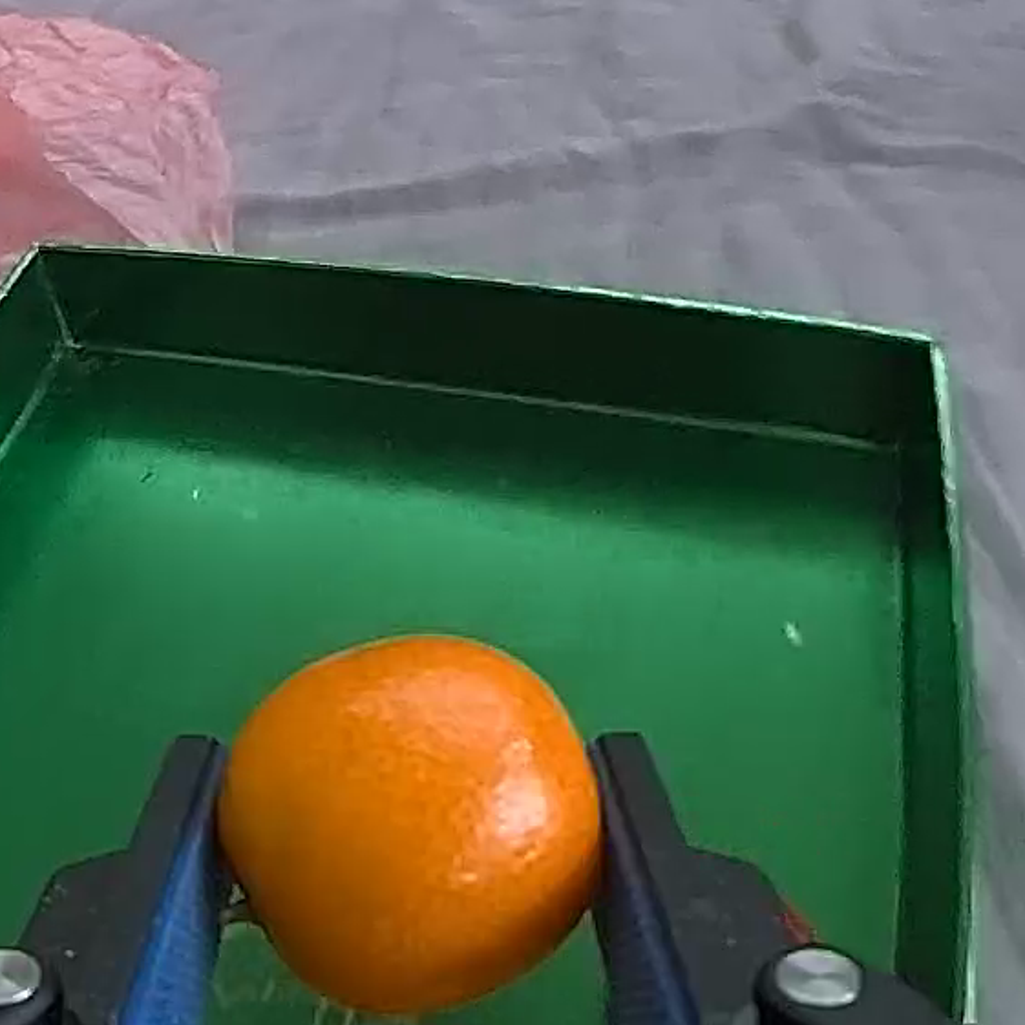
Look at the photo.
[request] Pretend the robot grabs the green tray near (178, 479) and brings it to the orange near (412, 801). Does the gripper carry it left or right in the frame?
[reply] Right.
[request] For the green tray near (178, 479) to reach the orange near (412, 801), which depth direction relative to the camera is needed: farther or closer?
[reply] Closer.
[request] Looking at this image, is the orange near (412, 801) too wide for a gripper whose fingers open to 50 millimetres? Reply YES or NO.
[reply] NO.
